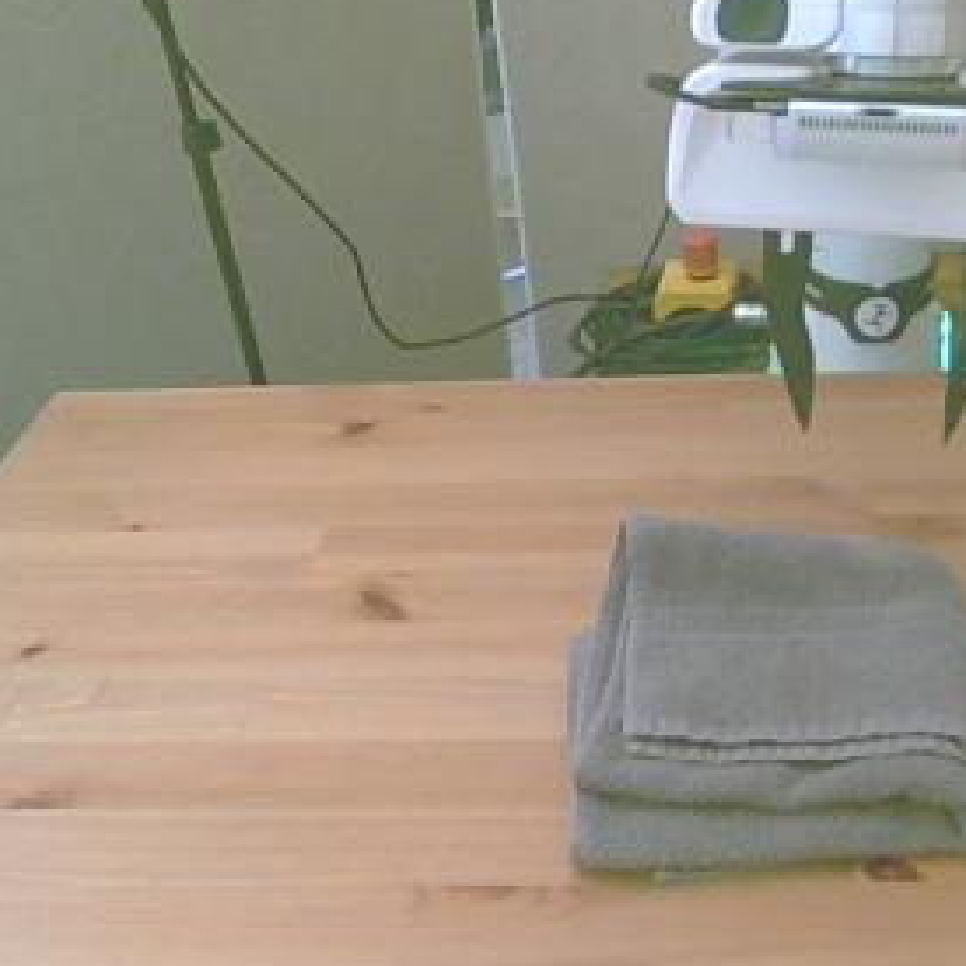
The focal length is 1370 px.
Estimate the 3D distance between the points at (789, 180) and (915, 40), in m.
0.086
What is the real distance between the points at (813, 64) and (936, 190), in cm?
7.6
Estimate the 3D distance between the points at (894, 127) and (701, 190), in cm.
9.0
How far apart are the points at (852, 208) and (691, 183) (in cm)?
7.3
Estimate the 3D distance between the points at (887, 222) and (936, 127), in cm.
4.5
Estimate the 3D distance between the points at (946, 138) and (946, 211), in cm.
3.1
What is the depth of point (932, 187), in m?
0.595
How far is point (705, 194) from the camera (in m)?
0.619
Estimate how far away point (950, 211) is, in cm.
59.8
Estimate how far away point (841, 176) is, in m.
0.602
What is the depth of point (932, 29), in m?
0.547
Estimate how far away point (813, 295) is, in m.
0.635
